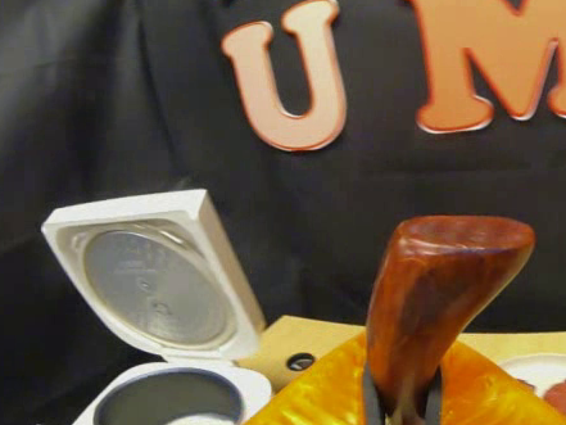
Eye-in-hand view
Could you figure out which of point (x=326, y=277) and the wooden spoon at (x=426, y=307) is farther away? Point (x=326, y=277)
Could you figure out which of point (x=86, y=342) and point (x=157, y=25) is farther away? Point (x=157, y=25)
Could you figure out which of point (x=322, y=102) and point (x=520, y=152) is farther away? Point (x=322, y=102)
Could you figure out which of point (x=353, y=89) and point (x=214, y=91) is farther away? Point (x=214, y=91)
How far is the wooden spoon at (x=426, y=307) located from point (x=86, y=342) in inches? 37 inches
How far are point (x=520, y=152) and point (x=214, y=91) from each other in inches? 27 inches
